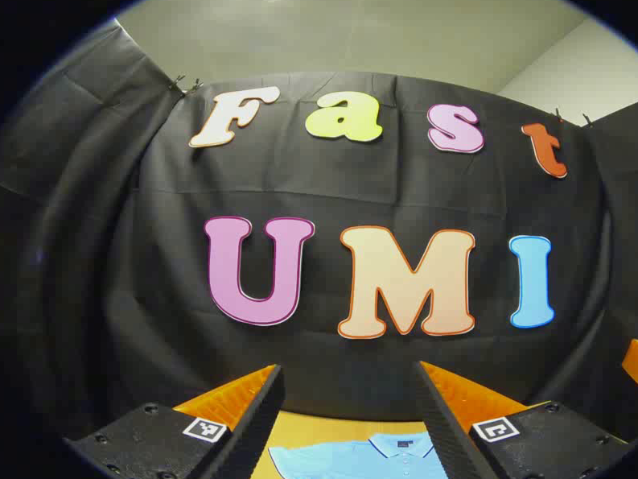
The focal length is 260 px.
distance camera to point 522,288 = 48 centimetres
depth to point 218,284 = 62 centimetres
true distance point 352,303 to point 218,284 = 35 centimetres
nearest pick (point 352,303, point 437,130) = point 352,303
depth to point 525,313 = 47 centimetres
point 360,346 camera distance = 54 centimetres
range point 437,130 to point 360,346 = 75 centimetres
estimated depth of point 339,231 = 61 centimetres
